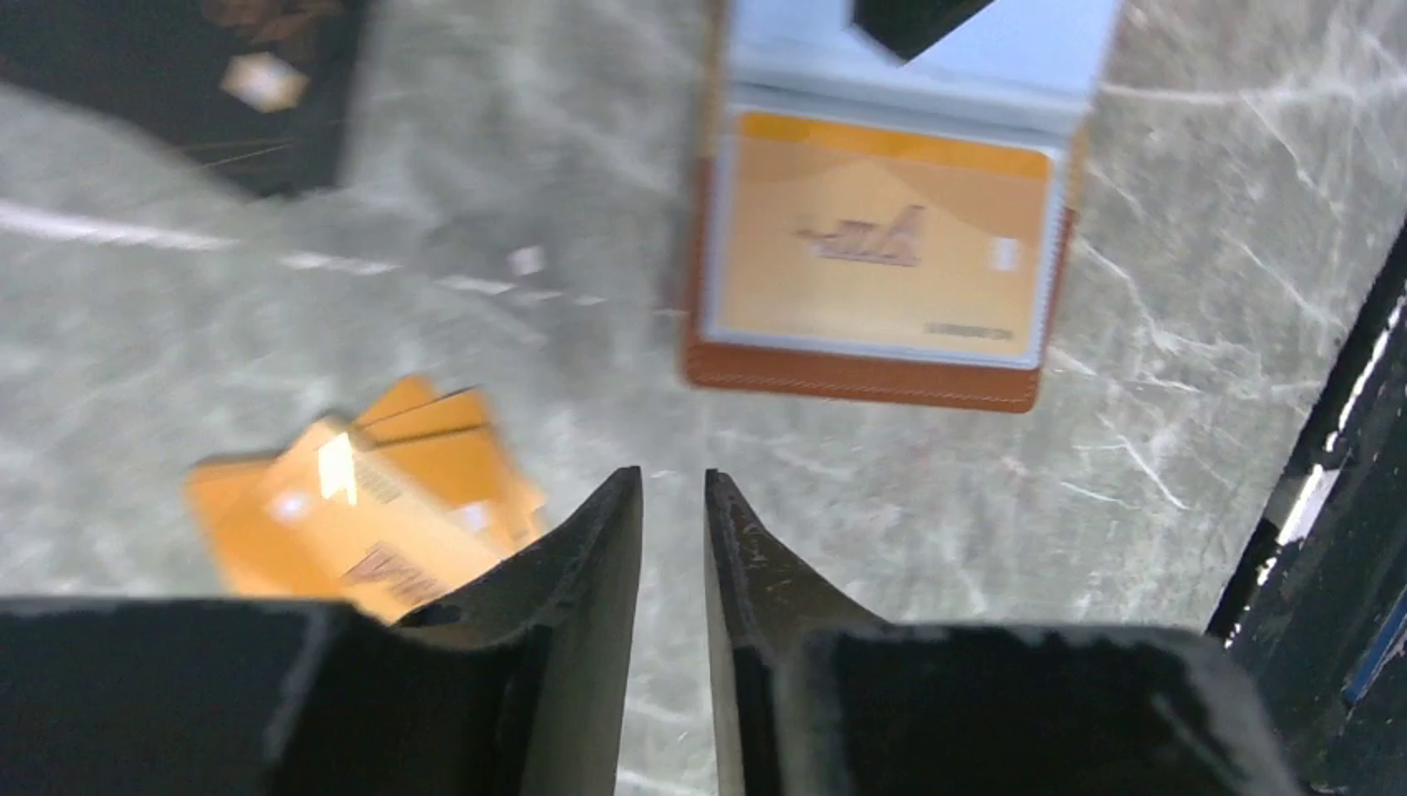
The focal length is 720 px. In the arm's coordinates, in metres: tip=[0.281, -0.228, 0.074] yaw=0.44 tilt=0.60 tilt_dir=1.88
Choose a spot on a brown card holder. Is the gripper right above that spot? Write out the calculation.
Brown card holder: at (725, 365)
Spot straight below the gripper: (662, 399)
Gap right in the picture ≈ 0.016 m
Gap up in the picture ≈ 0.016 m
Picture right, in the arm's axes = (cos(yaw), sin(yaw)) = (cos(0.44), sin(0.44)) = (0.905, 0.426)
Picture up, in the arm's axes = (-sin(yaw), cos(yaw)) = (-0.426, 0.905)
Move = gap right × picture right + gap up × picture up = 0.016 × (0.905, 0.426) + 0.016 × (-0.426, 0.905) = (0.008, 0.021) m
Goal = tip + move = (0.281, -0.228) + (0.008, 0.021) = (0.289, -0.207) m
Distance to move = √(0.008² + 0.021²) = 0.022 m
Lined up (within 0.02 m)? 0.022 ≥ 0.02, so no
